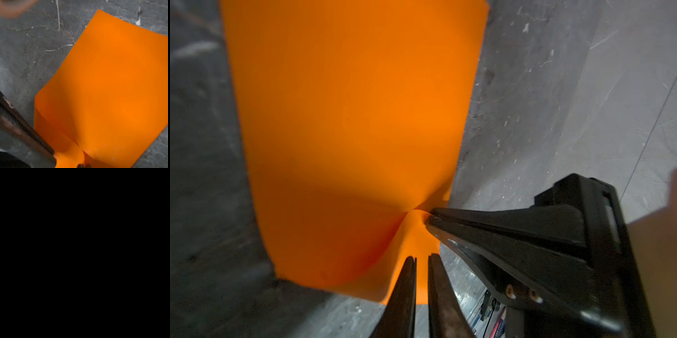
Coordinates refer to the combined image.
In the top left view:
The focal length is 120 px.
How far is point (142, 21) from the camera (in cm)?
9.6
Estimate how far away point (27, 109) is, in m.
0.128
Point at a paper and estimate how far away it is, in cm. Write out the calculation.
Position in the image: (124, 82)
Endpoints: (50, 79), (146, 149)
Apparent span = √((146 - 50)² + (149 - 79)²) = 119 px
Actual span ≈ 10.0 cm
Depth = focal length × actual span / apparent span = 120 × 10.0 / 119 = 10.1 cm
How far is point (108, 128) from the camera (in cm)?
9.4
